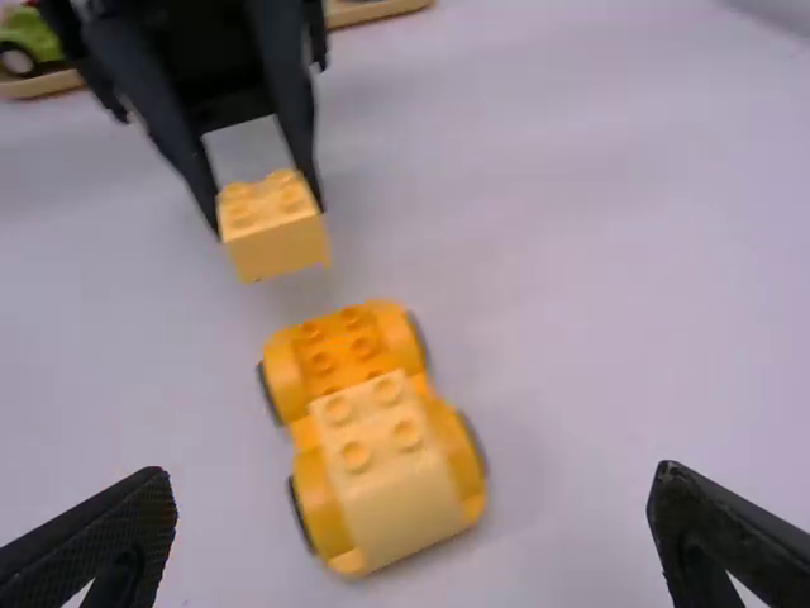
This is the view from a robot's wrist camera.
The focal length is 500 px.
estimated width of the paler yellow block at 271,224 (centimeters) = 3
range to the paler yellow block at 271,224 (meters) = 0.16
